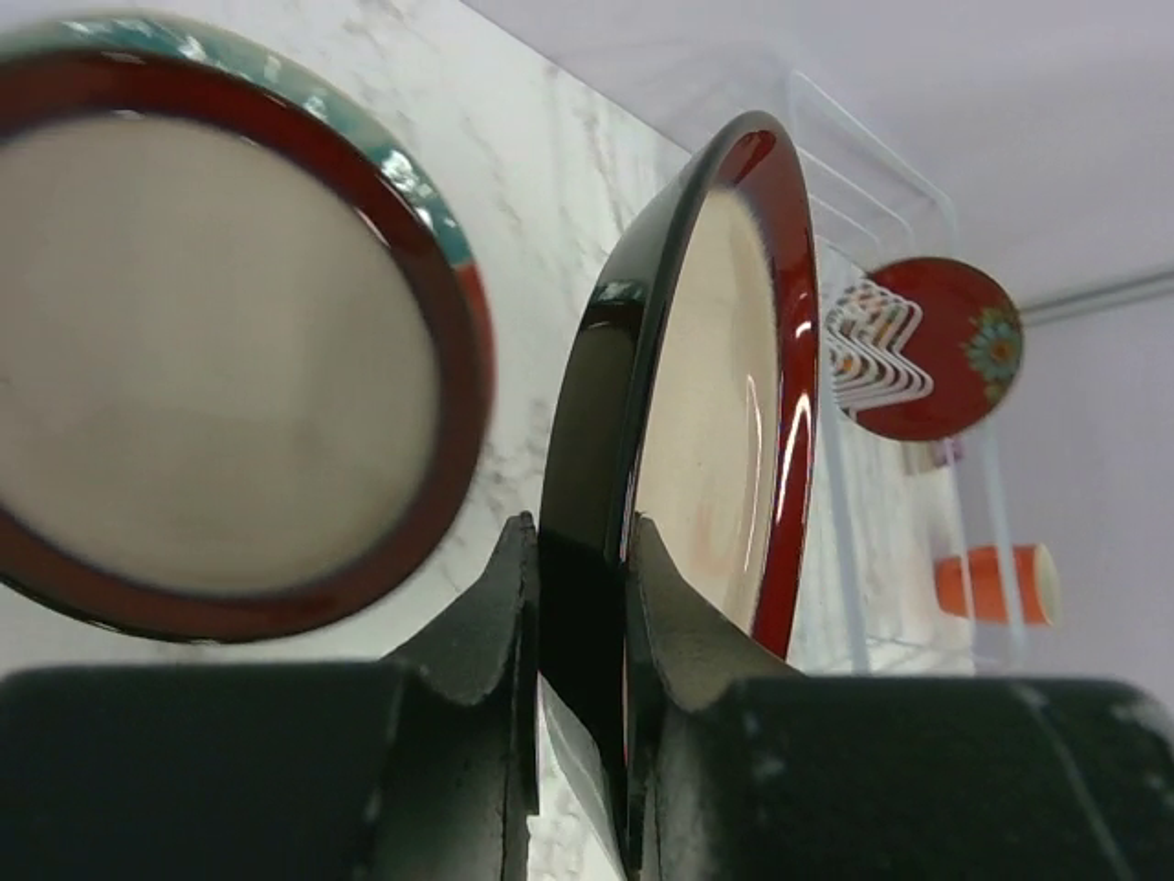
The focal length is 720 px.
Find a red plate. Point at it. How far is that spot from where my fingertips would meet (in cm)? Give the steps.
Where the fingertips would meet: at (589, 533), depth ≈ 14.9 cm
Red plate: at (967, 338), depth ≈ 59.8 cm
Forward = object depth - fingertip depth = 59.8 - 14.9 = 44.9 cm
Right of the fingertips ≈ 31.2 cm
Down from the fingertips ≈ -10.6 cm
Straight-line distance = √(forward² + right² + down²) = √(44.9² + 31.2² + (-10.6)²) = 55.7 cm
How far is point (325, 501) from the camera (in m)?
0.27
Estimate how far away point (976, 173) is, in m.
0.60
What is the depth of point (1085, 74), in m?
0.48
